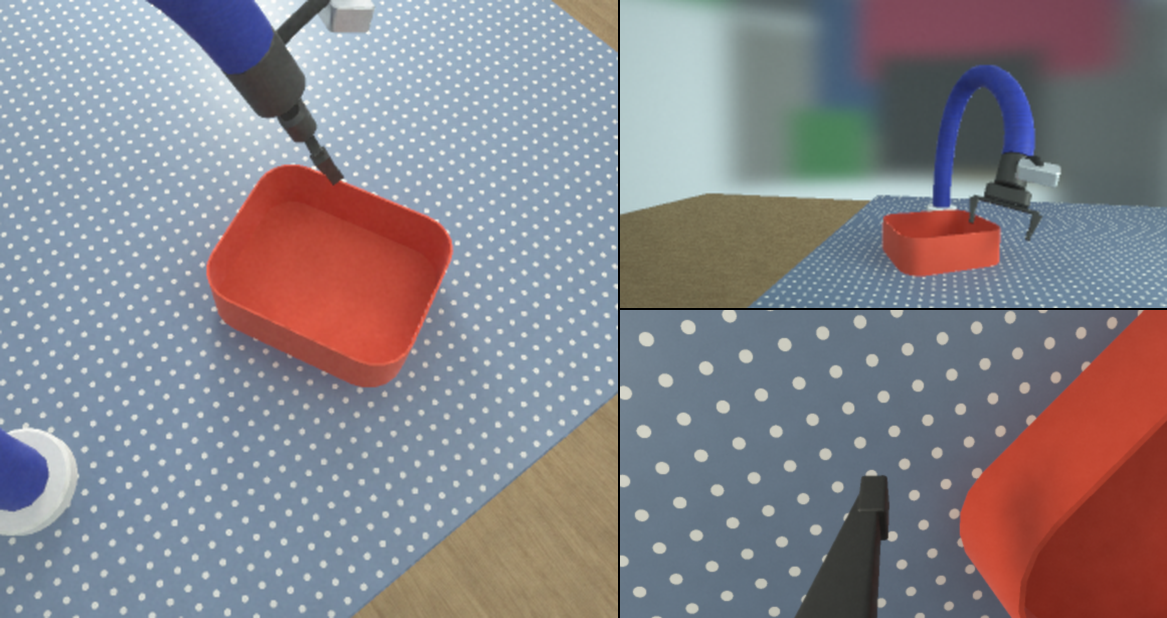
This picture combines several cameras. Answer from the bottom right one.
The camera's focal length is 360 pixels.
Input: What is the Euclidean distance between the bin at 1133,513 and the spot at 693,336?
Output: 24.0 centimetres
Input: Say the depth of the bin at 1133,513.
Output: 20.3 centimetres
Input: distance from the spot at 796,568 to the spot at 760,616?
Output: 3.2 centimetres
Input: I'd like the distance from the camera to the spot at 796,568.
Output: 18.4 centimetres
